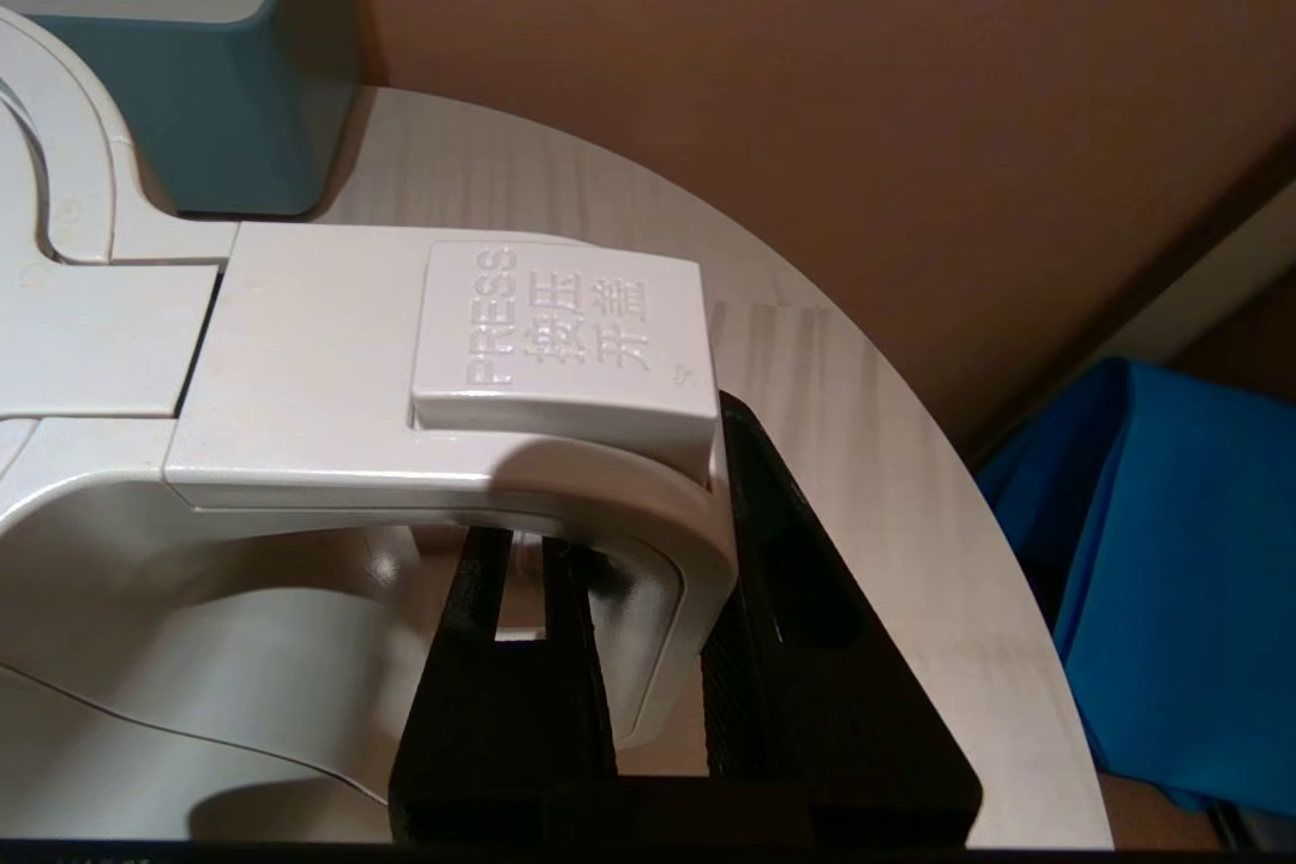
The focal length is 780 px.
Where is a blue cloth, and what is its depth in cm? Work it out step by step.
Location: (1168, 481)
Opposite edges: (1160, 370), (1160, 785)
Size in the image = 785 − 370 = 415 px
True size ≈ 23.2 cm
Distance = focal length × true size / size in the image = 780 × 23.2 / 415 = 43.6 cm
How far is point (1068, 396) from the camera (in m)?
0.484
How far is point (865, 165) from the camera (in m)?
0.402
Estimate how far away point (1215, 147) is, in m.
0.375
